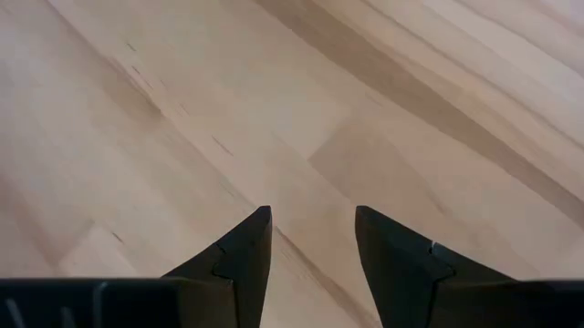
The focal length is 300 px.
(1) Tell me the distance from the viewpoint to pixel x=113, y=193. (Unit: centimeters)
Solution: 22.1
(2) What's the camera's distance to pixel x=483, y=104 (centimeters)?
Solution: 19.1
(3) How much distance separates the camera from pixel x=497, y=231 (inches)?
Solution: 7.0
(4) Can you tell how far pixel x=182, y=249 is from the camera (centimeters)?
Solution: 20.7
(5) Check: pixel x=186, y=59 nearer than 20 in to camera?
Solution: Yep.
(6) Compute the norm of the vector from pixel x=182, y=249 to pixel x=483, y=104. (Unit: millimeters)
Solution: 224
